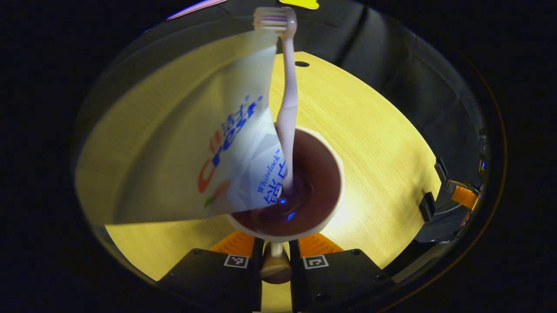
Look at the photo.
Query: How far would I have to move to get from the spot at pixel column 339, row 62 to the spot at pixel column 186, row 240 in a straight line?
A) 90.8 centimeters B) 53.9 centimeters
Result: A) 90.8 centimeters
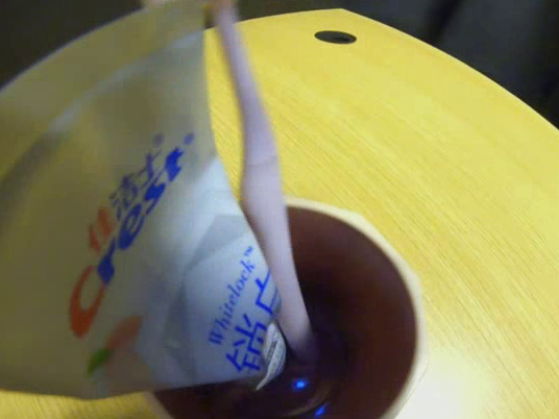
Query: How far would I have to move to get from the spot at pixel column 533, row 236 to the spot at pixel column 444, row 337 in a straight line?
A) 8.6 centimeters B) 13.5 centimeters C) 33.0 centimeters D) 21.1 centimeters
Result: B) 13.5 centimeters
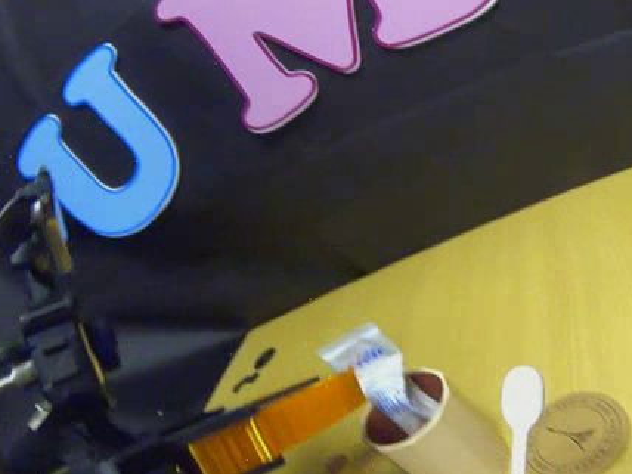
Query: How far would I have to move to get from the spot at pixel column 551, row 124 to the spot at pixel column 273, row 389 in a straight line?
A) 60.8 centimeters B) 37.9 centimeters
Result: A) 60.8 centimeters
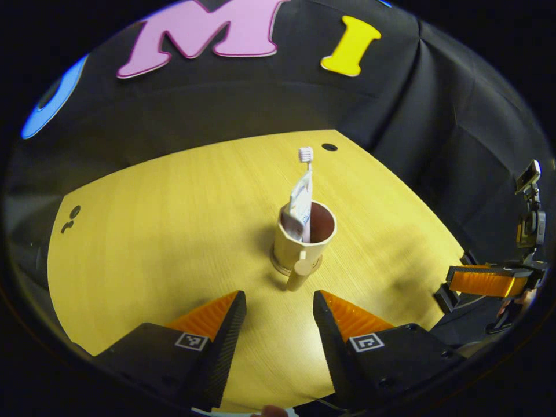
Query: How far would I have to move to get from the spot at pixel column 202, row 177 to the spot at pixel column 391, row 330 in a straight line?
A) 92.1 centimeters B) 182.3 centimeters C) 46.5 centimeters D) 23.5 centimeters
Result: C) 46.5 centimeters
